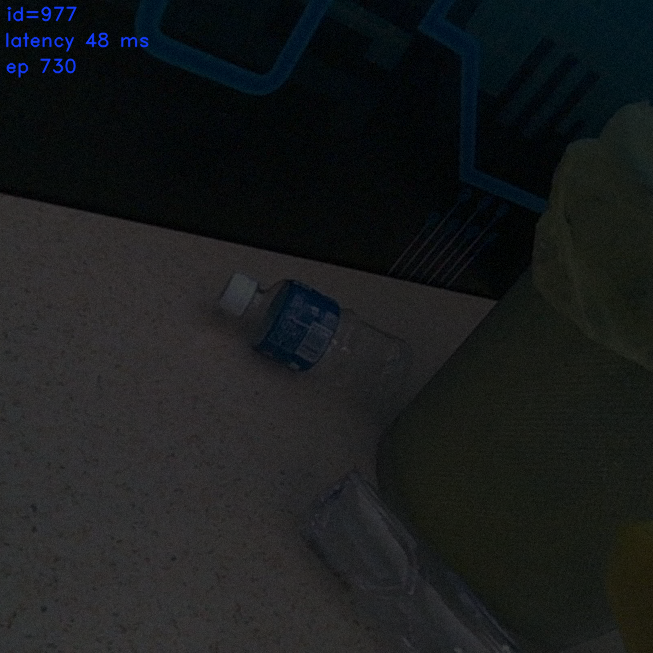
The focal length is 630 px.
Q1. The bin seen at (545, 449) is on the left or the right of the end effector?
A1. right

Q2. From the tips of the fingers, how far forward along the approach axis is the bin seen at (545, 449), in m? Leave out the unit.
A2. 0.227

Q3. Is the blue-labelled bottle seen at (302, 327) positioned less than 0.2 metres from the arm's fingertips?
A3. no

